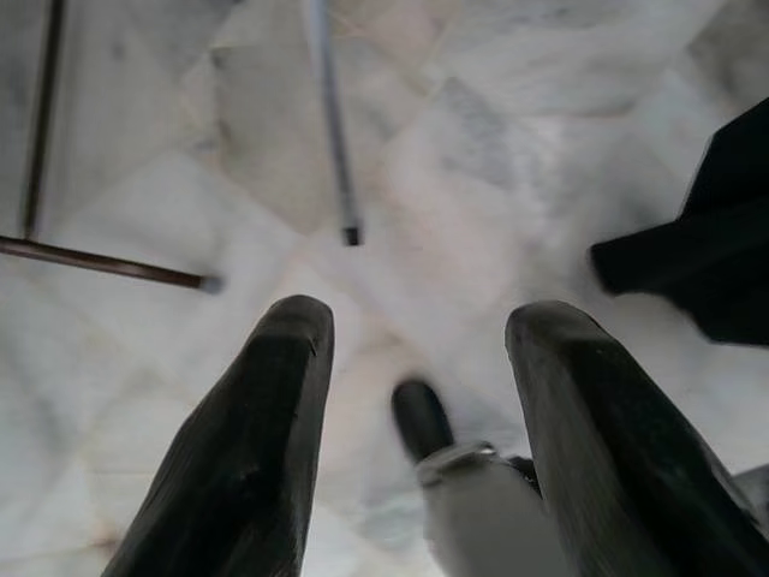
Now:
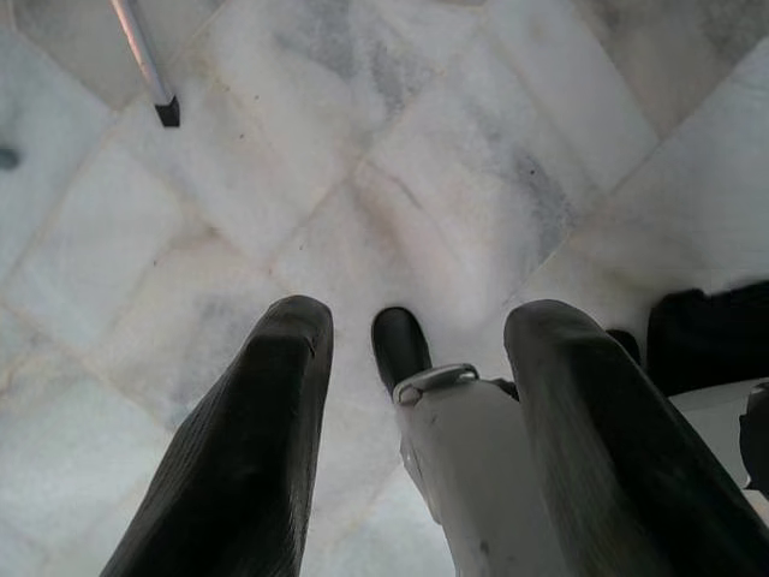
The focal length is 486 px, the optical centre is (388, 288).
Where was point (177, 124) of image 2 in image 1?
[358, 243]
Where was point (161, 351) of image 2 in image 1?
[352, 457]
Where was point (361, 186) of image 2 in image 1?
[530, 288]
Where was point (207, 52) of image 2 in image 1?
[382, 178]
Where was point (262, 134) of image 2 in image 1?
[435, 246]
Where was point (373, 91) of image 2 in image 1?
[533, 200]
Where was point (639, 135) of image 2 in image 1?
out of view
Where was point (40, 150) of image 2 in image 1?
[239, 275]
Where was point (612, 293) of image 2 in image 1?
out of view
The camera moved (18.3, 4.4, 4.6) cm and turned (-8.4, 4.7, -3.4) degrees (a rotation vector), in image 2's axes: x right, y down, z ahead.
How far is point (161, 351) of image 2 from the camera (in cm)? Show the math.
Match in image 1: (352, 457)
Lens distortion: small
Without the rotation = (352, 457) rotated by (8.4, -4.7, 3.4) degrees = (306, 378)
Shift in x = 306 - 161 = 145 px
Pixels from centre = 306 - 388 = -82 px
Depth = (focal length * move right - pixels from centre * move ahead) / shift = (486 * 18.3 - (-82) * 4.6) / 145 = (8893.8 - (-377.2)) / 145 = 9271 / 145 = 63.9 cm
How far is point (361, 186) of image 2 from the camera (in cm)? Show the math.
Match in image 1: (530, 288)
Lens distortion: small
Without the rotation = (530, 288) rotated by (8.4, -4.7, 3.4) degrees = (491, 224)
Shift in x = 491 - 361 = 130 px
Pixels from centre = 491 - 388 = 103 px
Depth = (focal length * move right - pixels from centre * move ahead) / shift = (486 * 18.3 - 103 * 4.6) / 130 = (8893.8 - 473.8) / 130 = 8420 / 130 = 64.8 cm
